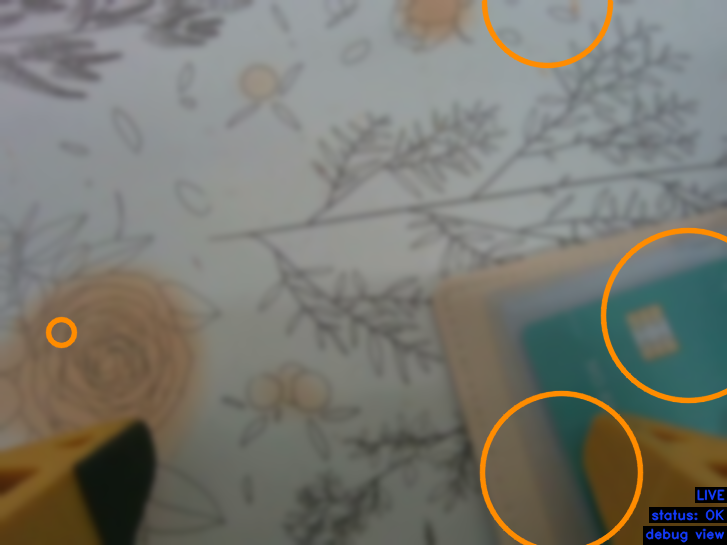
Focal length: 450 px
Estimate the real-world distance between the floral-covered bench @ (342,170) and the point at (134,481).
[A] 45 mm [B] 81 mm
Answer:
B
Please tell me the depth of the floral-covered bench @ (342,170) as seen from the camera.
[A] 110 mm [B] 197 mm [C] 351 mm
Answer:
A
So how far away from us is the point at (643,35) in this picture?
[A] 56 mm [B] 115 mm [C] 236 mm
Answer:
B
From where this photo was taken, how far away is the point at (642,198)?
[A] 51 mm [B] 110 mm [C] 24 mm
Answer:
B
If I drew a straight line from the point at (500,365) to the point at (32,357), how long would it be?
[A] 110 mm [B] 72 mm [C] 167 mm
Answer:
A
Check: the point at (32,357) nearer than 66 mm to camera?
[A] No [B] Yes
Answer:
A
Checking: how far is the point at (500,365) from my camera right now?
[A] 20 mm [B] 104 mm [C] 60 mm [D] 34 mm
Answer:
B
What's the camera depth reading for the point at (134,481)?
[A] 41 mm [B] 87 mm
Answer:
B
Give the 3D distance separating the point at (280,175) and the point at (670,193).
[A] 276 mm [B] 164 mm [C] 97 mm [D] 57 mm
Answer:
C
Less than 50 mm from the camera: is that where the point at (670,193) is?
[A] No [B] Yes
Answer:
A
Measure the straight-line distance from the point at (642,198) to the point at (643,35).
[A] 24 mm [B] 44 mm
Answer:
B
